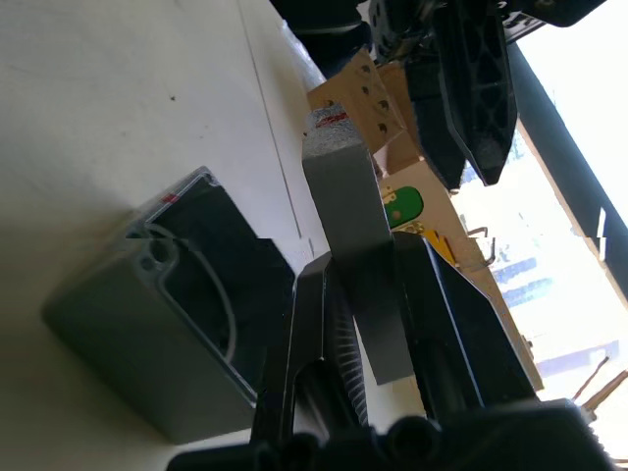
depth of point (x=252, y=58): 16.8 inches
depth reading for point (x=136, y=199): 7.3 inches
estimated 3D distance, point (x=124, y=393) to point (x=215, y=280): 2.0 inches
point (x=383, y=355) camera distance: 3.9 inches
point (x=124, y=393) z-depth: 5.2 inches
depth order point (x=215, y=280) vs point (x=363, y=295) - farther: Point (x=215, y=280)
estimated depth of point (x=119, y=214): 6.8 inches
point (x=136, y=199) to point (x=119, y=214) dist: 0.6 inches
